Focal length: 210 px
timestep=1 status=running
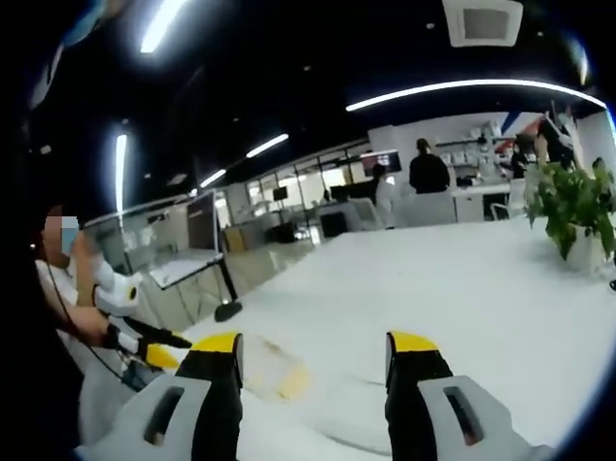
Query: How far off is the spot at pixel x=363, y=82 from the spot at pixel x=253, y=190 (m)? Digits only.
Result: 4.06
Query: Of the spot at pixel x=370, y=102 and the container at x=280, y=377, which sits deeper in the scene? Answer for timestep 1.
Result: spot at pixel x=370, y=102
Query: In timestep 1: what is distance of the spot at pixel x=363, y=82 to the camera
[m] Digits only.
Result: 2.85
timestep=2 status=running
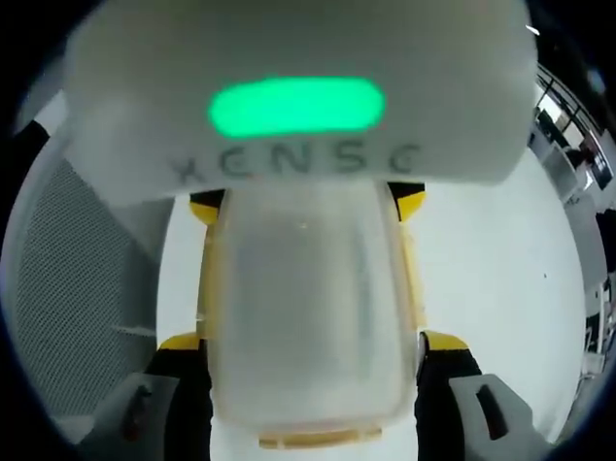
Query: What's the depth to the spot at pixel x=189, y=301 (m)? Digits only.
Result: 0.17
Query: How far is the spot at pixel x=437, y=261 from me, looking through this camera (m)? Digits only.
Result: 0.19
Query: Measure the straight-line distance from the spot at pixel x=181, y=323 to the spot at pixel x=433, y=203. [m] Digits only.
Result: 0.31
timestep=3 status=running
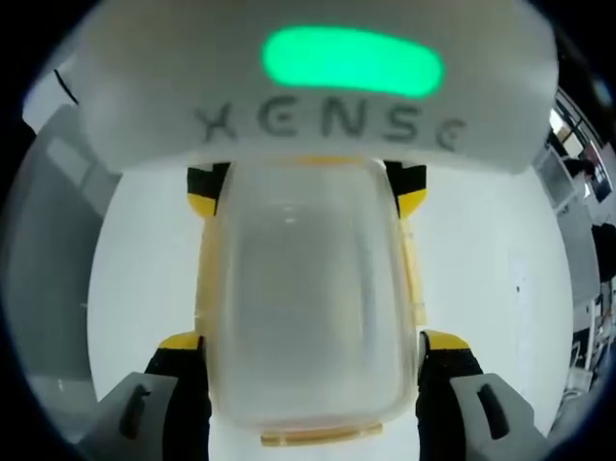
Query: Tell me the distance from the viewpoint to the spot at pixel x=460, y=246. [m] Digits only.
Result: 0.20
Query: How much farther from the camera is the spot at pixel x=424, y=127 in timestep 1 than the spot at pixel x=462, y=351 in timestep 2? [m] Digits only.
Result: 4.27
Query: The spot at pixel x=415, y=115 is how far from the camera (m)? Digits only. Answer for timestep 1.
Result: 4.31
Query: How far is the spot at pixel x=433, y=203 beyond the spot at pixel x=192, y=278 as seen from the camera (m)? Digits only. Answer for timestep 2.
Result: 0.05
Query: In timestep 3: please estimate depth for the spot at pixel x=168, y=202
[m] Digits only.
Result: 0.19
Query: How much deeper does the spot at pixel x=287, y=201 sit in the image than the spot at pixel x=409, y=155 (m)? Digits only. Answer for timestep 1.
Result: 1.01
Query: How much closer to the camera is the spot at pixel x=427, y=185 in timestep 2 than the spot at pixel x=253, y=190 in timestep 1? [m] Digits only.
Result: 5.41
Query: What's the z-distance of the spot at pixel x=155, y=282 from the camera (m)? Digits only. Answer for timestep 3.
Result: 0.15
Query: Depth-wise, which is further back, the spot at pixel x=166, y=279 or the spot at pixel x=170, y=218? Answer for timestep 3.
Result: spot at pixel x=170, y=218
